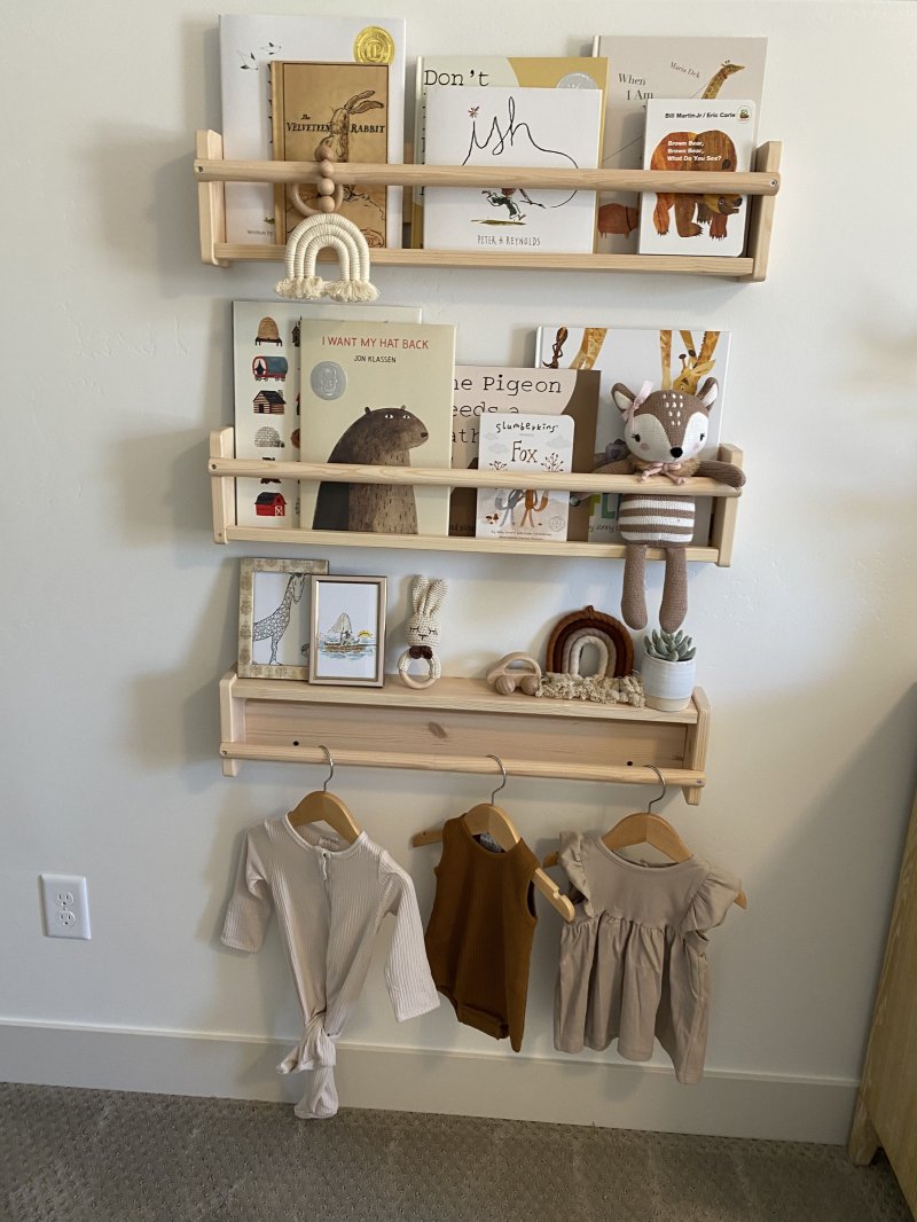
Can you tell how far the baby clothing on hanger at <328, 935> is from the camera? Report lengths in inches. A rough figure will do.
80 inches
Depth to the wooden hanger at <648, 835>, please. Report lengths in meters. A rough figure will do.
1.94 meters
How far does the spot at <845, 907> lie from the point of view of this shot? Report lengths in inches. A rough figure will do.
80 inches
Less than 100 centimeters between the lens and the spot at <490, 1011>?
no
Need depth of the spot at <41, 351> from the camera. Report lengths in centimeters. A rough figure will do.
187 centimeters
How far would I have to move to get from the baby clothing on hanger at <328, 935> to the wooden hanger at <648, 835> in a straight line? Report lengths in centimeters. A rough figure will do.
53 centimeters
